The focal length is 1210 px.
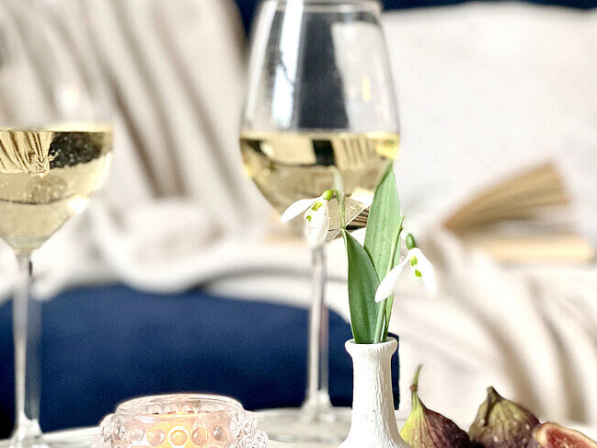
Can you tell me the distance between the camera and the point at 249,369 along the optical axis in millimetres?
1422

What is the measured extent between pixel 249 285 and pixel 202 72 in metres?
0.65

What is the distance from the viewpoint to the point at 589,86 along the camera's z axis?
2124mm

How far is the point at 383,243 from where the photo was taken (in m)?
0.53

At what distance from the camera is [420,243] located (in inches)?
63.7

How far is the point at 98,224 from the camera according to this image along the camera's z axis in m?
1.79

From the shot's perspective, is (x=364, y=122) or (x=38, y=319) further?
(x=38, y=319)

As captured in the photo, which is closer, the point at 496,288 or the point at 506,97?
the point at 496,288

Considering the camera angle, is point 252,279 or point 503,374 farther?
point 252,279

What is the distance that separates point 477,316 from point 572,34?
0.89 meters

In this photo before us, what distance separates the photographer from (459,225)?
183 cm

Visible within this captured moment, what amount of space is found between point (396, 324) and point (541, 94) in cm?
153

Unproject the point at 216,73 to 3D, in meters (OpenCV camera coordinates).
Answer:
(-0.15, -0.27, 2.18)

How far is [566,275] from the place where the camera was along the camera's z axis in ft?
5.50

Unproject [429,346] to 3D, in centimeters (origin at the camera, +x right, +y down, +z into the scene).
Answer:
(15, 14, 135)

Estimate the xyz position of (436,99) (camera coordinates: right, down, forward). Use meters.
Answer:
(0.24, -0.21, 2.07)

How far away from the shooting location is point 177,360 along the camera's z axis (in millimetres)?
1427

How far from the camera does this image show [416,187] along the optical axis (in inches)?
80.0

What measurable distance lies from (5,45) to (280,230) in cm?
112

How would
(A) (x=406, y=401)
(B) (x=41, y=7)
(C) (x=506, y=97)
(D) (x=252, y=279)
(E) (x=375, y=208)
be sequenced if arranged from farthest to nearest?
(C) (x=506, y=97), (D) (x=252, y=279), (B) (x=41, y=7), (A) (x=406, y=401), (E) (x=375, y=208)

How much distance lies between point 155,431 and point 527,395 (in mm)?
902

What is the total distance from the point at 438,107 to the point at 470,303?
0.62m

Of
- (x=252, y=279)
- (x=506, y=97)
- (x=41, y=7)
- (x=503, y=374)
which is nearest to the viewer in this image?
(x=41, y=7)
